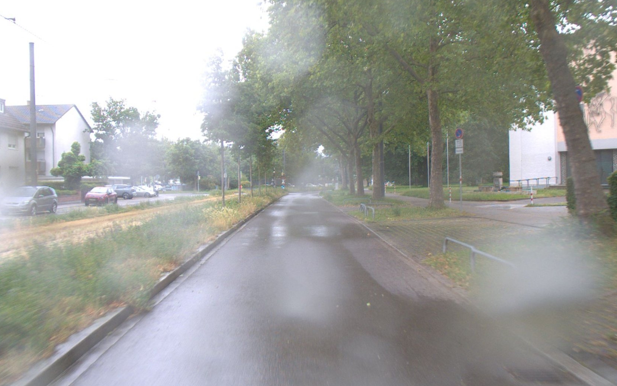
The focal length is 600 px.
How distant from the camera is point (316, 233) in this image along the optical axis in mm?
17288

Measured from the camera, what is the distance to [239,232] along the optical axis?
1802 cm

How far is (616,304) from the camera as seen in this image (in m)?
7.39

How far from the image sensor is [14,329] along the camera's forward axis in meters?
5.06

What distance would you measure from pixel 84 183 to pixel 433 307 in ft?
189

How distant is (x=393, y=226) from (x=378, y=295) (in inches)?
436

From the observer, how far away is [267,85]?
35.0m

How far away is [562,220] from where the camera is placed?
1270 cm

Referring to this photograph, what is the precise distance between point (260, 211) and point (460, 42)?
1357cm

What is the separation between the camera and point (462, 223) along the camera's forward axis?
66.0 ft

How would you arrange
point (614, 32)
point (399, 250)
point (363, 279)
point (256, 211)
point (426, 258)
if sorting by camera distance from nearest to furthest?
point (363, 279) < point (426, 258) < point (399, 250) < point (614, 32) < point (256, 211)

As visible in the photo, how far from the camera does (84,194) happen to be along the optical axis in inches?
2144

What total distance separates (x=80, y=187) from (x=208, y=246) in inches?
1952

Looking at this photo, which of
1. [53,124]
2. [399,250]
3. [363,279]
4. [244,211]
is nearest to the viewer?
[363,279]

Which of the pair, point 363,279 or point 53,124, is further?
point 53,124

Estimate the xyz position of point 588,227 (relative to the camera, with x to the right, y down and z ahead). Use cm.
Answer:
(565, 66, 1223)

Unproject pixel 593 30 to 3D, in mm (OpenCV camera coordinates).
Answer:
(7476, -4050, 15763)

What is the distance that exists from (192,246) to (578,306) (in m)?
7.03

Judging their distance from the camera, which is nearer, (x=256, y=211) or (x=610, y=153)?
(x=256, y=211)

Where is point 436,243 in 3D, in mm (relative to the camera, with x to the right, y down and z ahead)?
(3063, 1147, 14463)

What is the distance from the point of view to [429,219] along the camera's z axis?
22637 mm

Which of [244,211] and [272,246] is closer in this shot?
[272,246]

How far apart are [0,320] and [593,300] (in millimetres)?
6714
